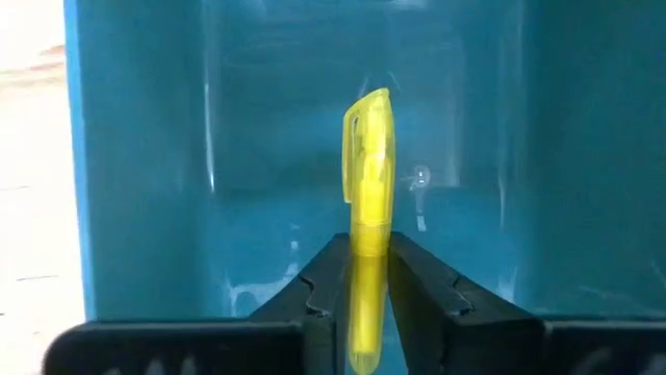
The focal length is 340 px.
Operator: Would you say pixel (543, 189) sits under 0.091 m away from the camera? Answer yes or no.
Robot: no
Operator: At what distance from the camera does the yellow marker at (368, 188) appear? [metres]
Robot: 0.095 m
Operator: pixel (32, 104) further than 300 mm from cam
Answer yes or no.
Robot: no
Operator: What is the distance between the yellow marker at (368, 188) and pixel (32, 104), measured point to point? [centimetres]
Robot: 13.5 cm
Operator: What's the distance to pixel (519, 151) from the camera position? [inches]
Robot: 5.0 in
